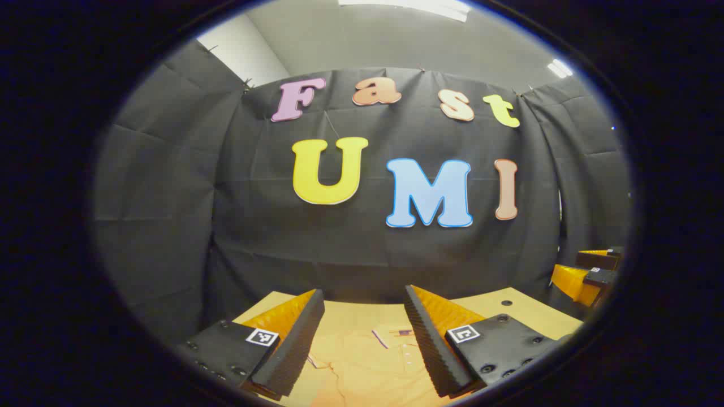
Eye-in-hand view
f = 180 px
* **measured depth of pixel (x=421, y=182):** 764 millimeters
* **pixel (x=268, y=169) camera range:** 823 millimeters
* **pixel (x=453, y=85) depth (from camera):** 732 millimeters
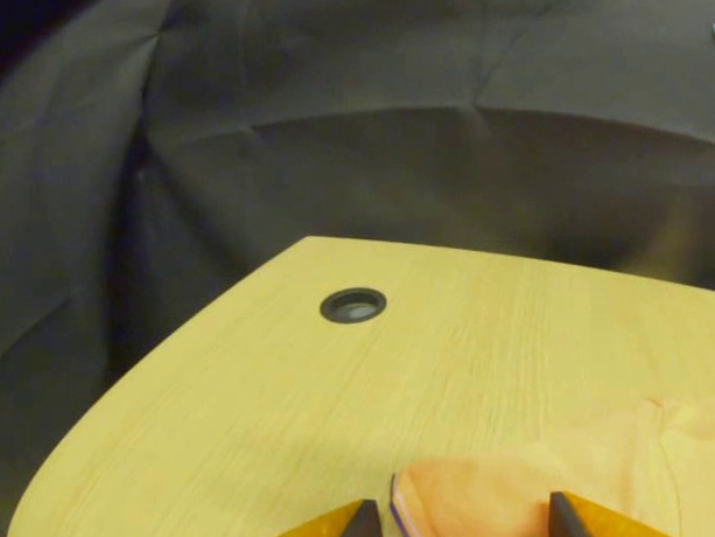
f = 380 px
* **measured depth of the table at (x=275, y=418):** 194 millimeters
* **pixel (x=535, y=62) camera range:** 350 millimeters
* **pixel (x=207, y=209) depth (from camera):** 641 millimeters
